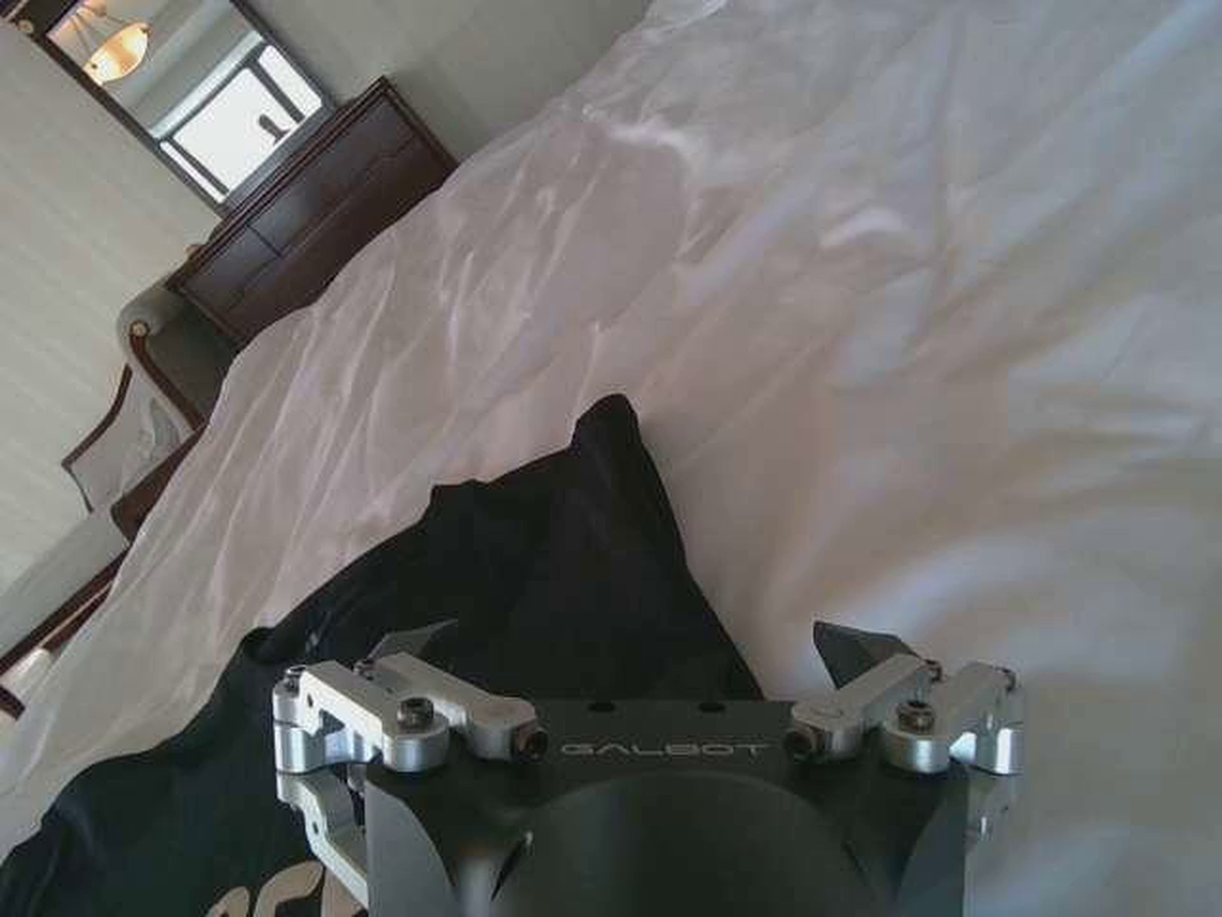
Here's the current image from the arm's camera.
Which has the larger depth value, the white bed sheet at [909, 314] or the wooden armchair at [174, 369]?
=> the wooden armchair
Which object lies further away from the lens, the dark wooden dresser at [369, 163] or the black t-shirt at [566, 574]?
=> the dark wooden dresser
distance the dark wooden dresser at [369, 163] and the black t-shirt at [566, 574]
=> about 2.826 metres
